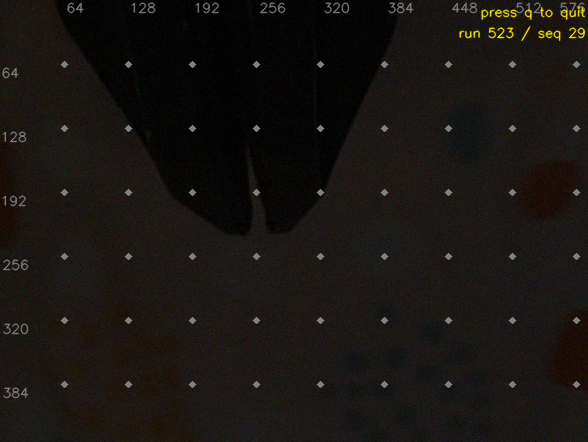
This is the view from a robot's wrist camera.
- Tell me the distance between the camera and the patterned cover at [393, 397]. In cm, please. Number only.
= 24.9
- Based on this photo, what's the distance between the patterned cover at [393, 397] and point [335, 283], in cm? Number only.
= 4.3
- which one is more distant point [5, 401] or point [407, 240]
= point [5, 401]
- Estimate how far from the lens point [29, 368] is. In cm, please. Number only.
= 26.8
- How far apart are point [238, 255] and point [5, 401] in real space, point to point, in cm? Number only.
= 10.2
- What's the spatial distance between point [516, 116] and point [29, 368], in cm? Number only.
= 16.8
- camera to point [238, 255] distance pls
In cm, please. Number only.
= 23.6
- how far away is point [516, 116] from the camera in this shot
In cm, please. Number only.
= 22.5
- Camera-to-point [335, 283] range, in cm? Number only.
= 23.5
